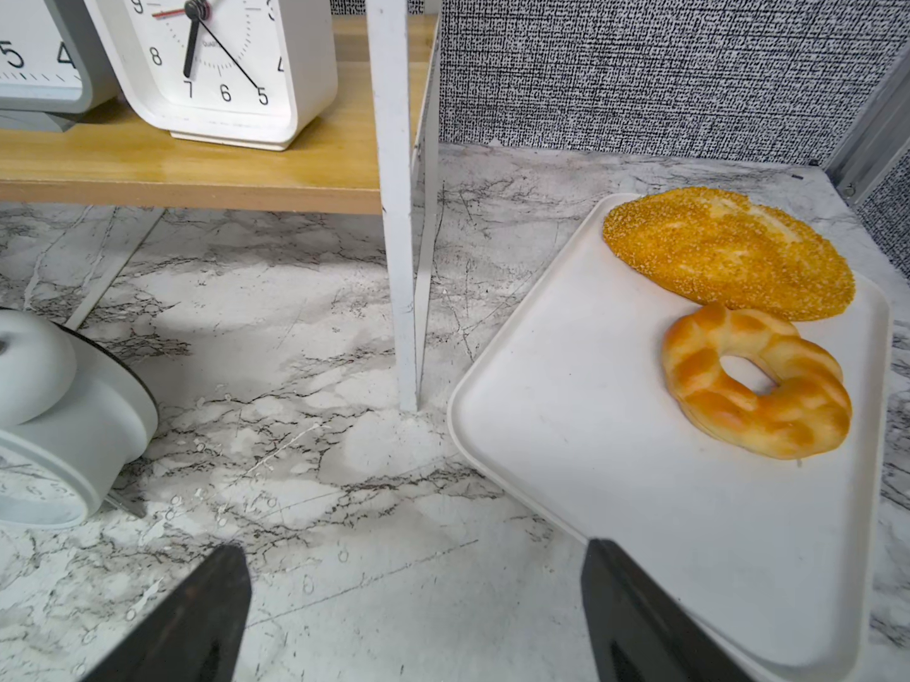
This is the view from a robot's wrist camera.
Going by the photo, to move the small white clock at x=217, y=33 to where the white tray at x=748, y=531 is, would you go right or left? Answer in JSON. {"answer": "right"}
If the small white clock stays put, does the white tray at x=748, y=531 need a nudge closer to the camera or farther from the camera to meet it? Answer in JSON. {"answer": "closer"}
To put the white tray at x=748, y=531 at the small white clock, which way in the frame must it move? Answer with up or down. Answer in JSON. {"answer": "up"}
